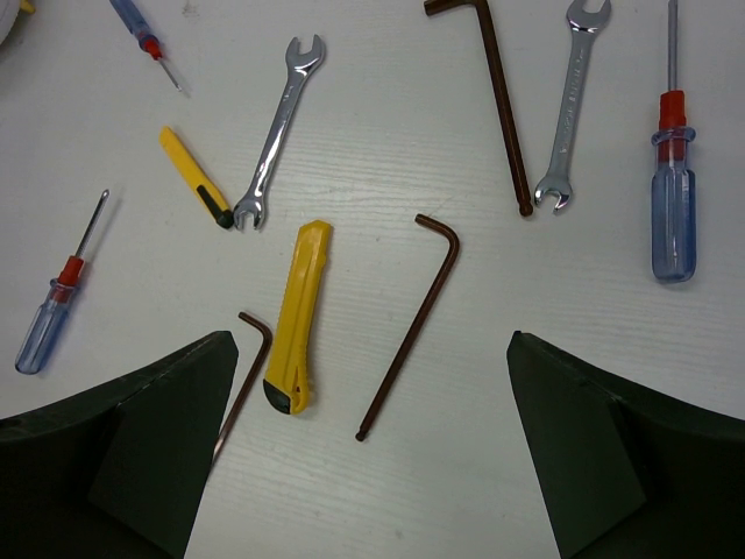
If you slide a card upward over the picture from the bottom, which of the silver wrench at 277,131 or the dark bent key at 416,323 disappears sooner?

the dark bent key

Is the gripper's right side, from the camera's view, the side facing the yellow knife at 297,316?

no

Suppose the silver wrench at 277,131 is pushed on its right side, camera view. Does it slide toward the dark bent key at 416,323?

no

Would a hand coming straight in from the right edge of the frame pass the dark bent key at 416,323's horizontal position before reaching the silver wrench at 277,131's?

yes

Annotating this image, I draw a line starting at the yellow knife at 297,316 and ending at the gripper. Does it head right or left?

right

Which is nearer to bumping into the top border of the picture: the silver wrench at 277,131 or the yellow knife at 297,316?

the silver wrench

